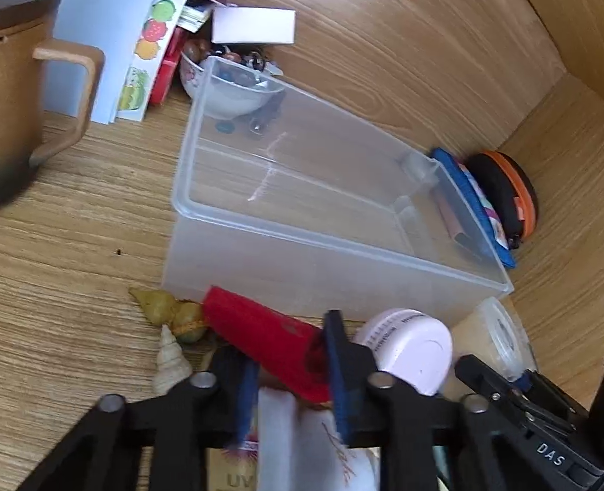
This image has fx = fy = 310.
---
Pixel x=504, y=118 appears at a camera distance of 16.4 in.
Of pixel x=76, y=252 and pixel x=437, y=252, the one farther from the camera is pixel x=437, y=252.
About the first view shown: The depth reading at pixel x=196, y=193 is 8.0 in.
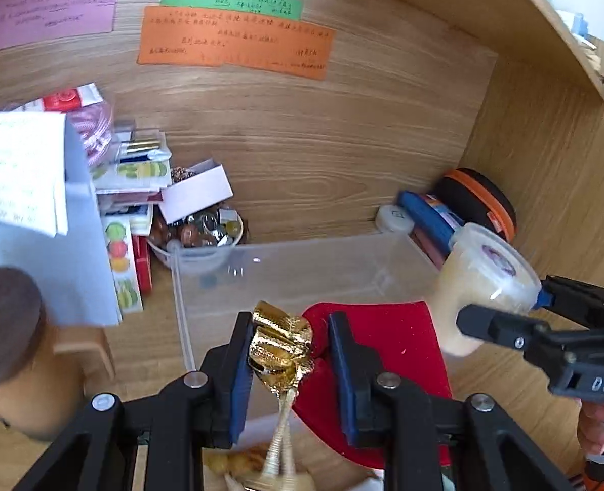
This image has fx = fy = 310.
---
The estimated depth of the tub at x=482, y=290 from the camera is 5.7 in.
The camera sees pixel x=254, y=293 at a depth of 12.9 in.
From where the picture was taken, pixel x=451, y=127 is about 17.9 in away.
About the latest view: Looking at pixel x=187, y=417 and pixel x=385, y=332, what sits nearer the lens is pixel x=187, y=417.
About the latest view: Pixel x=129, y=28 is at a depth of 8.2 in.
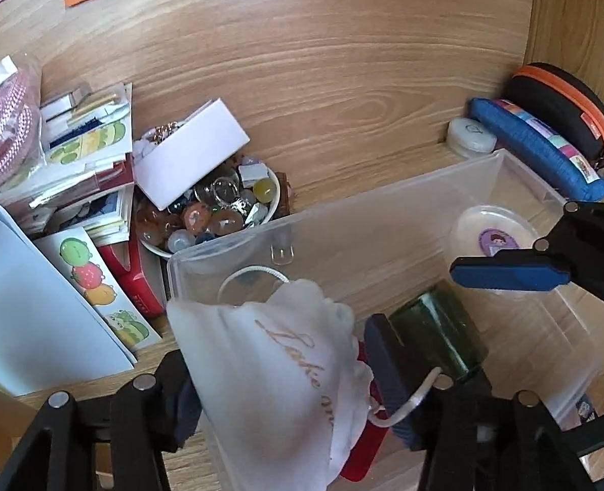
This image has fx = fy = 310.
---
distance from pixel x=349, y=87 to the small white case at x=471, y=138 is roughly 6.6 in
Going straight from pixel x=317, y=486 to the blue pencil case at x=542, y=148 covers 14.3 in.
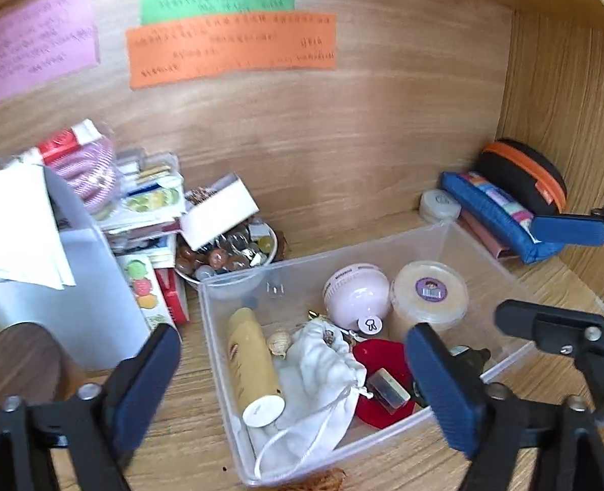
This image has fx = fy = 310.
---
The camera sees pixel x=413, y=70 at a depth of 12.8 in.
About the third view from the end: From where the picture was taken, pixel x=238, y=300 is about 12.5 in away.
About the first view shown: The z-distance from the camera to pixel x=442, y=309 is 8.8 in.
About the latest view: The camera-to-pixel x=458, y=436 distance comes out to 2.5 in.
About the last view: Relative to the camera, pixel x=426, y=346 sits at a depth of 3.6 in.
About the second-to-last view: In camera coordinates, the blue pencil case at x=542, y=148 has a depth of 10.0 in.
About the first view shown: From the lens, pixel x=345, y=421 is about 2.7 in away.
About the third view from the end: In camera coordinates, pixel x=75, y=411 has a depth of 6.2 in.
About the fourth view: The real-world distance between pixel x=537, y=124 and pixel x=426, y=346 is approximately 18.2 in.
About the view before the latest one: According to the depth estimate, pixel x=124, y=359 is 6.9 in from the camera.
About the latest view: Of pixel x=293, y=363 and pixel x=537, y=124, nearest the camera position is pixel x=293, y=363.
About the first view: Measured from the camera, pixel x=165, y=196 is 7.5 in away.
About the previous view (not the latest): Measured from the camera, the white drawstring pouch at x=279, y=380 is 3.4 in away.
